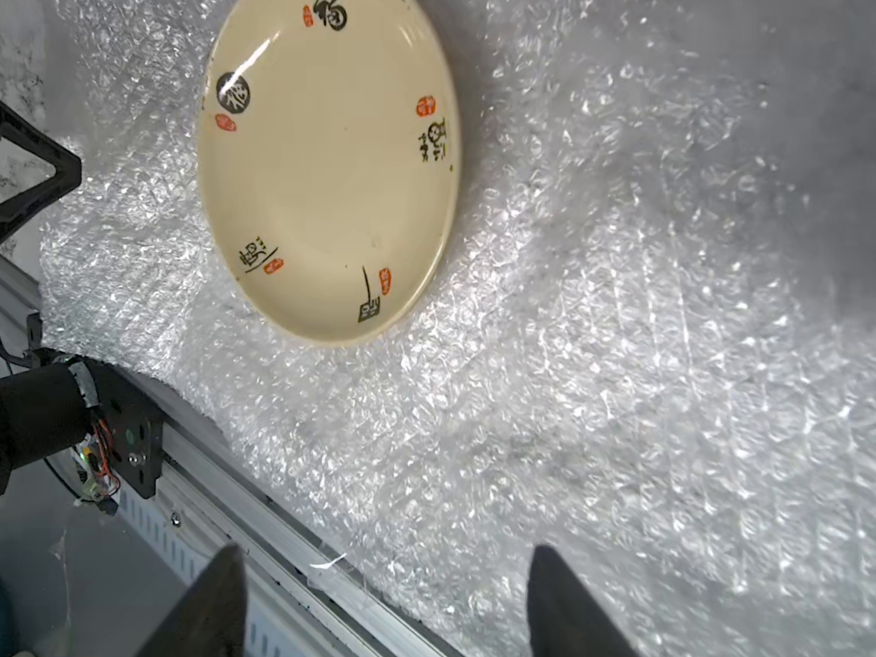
the move, not forward, that aims the claw at the cream dinner plate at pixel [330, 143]? Report lengths in centimetres. Answer in a sentence.
Answer: The gripper is lined up with the cream dinner plate once it moves 2.8 cm to the left and 2.9 cm up.
After a 11 cm push forward along its pointing axis, is the end effector still shy of the cream dinner plate?
Answer: Yes.
